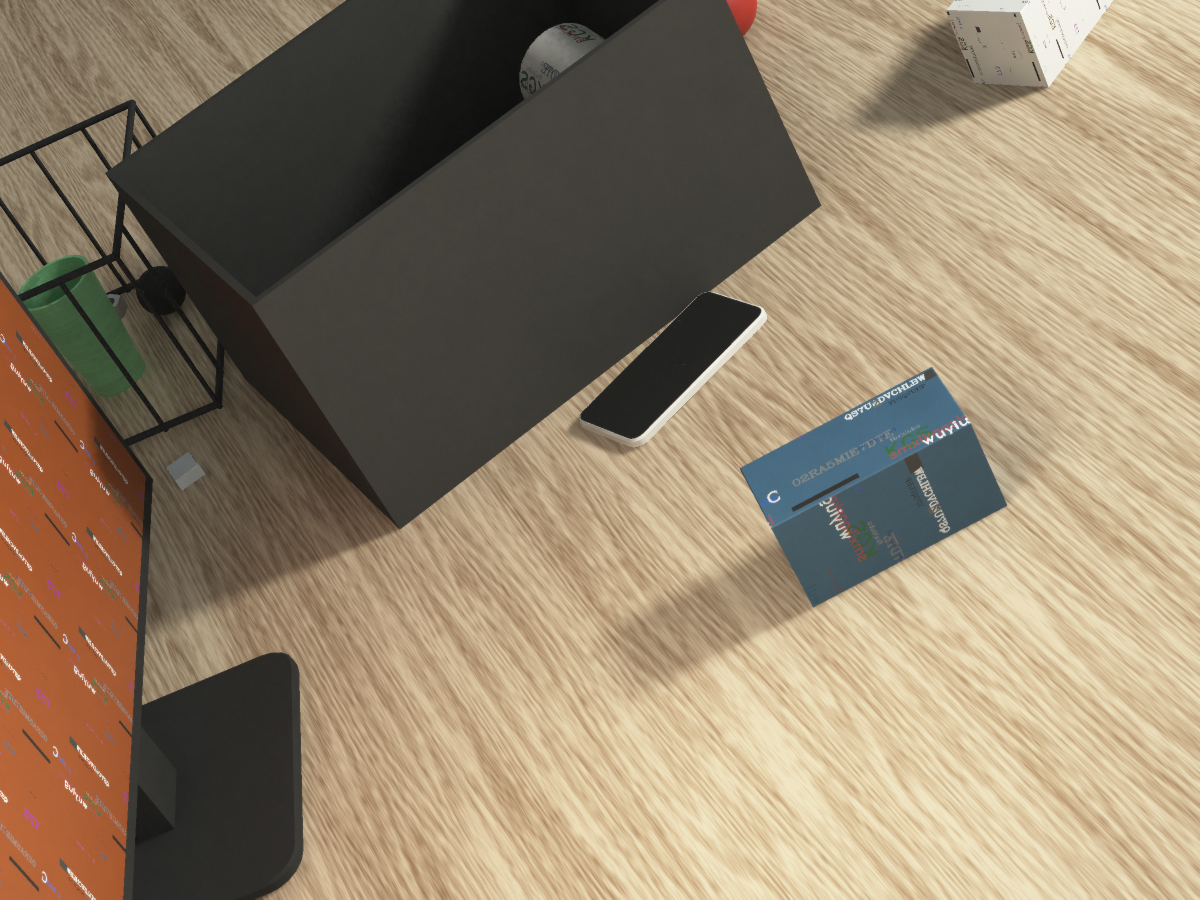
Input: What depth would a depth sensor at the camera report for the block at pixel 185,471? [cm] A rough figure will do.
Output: 196
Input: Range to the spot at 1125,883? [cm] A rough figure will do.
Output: 132
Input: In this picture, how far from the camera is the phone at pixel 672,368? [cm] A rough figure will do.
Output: 180
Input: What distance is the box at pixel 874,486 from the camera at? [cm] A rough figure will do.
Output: 153
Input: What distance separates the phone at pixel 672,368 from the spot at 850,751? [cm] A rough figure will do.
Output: 42
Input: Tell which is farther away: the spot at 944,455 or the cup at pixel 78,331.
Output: cup at pixel 78,331
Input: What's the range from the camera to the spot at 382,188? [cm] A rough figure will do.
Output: 203
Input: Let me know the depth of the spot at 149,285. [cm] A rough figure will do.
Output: 214
